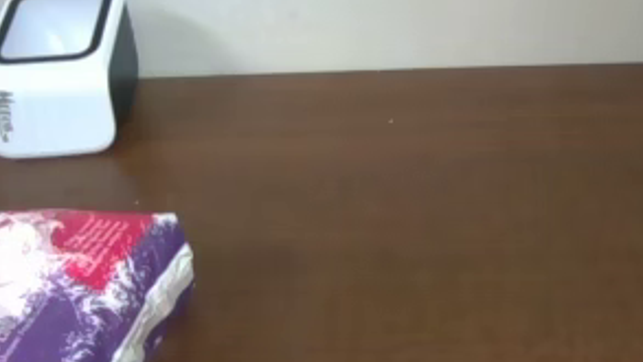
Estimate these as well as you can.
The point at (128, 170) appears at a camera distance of fifty-two centimetres.
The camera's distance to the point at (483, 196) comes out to forty-four centimetres.
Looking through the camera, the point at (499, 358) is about thirty-three centimetres away.
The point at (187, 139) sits fifty-five centimetres from the camera.
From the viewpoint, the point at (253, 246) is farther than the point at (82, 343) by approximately twelve centimetres.
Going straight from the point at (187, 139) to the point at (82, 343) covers twenty-six centimetres.
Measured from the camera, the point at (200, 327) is thirty-seven centimetres away.
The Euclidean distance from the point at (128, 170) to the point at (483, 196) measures twenty-four centimetres.
